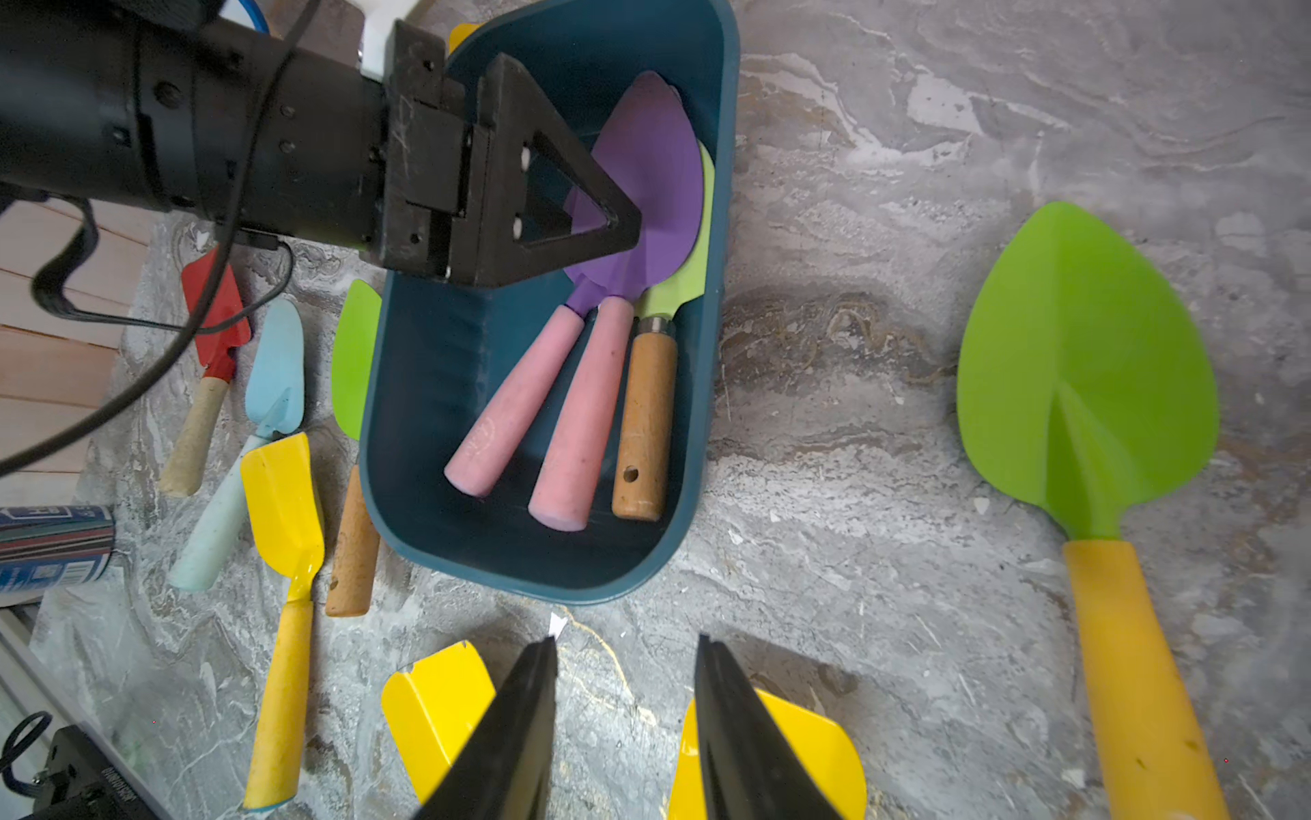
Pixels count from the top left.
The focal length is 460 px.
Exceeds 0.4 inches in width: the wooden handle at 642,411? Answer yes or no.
yes

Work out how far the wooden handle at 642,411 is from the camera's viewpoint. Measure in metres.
0.205 metres

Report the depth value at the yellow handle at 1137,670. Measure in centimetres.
14.1 centimetres

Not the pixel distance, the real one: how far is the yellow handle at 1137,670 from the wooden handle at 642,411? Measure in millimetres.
179 millimetres

